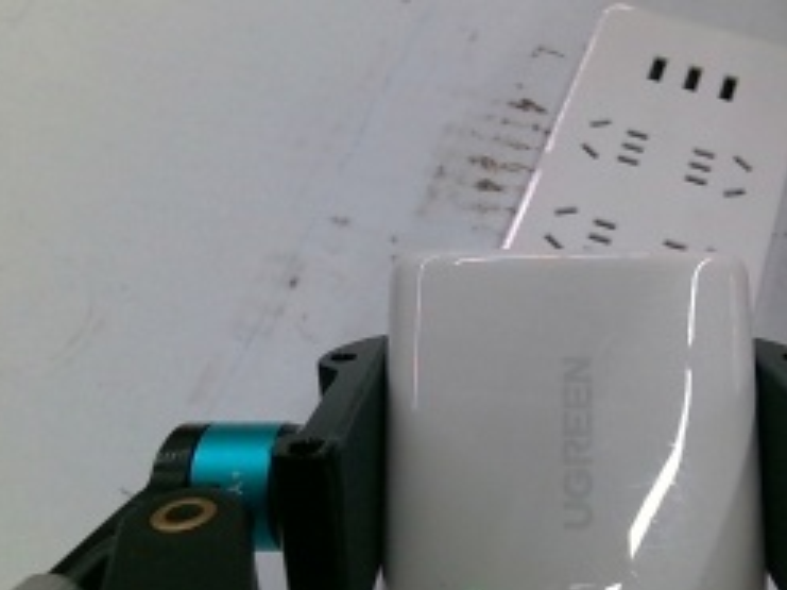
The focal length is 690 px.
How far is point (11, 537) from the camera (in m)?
0.226
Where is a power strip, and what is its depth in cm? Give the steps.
Position in the image: (667, 154)
Edges: (558, 124), (781, 180)
Size in pixels = √((781 − 558)² + (180 − 124)²) = 230 px
Real size ≈ 8.3 cm
Depth = focal length × real size ÷ size in pixels = 690 × 8.3 ÷ 230 = 24.9 cm
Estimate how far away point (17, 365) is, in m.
0.250
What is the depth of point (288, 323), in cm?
25.7
